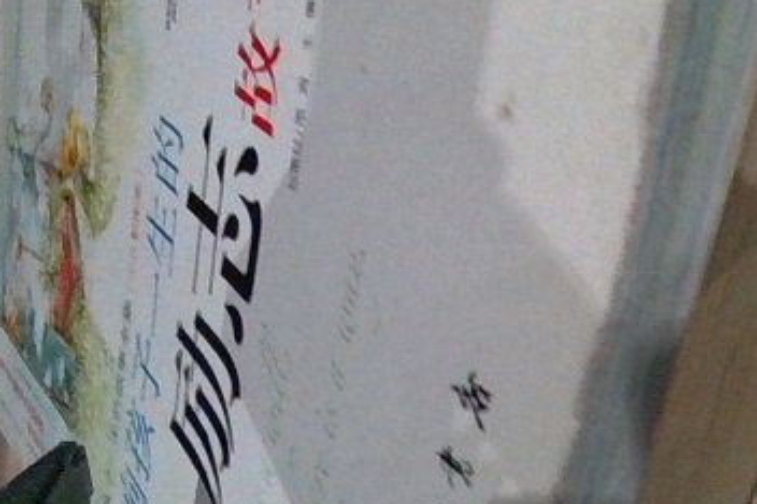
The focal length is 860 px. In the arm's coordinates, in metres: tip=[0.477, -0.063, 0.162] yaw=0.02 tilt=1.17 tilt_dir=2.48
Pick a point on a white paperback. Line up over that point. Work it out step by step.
White paperback: pixel (386, 298)
Where the gripper would land: (431, 476)
Offset right in the picture: about 0.007 m (measured parallel to the ground, though from here the point appears left of the landing spot)
Offset up in the picture: about 0.020 m
Picture right, in the arm's axes = (cos(yaw), sin(yaw)) = (cos(0.02), sin(0.02)) = (1.000, 0.020)
Picture up, in the arm's axes = (-sin(yaw), cos(yaw)) = (-0.020, 1.000)
Move = offset right * picture right + offset up * picture up = 0.007 * (1.000, 0.020) + 0.020 * (-0.020, 1.000) = (0.007, 0.020) m
Target = tip + move = (0.477, -0.063) + (0.007, 0.020) = (0.484, -0.043) m
Length of the move = sqrt(0.007^2 + 0.020^2) = 0.021 m
Lined up before the move (within 0.02 m)? 0.021 >= 0.02, so no
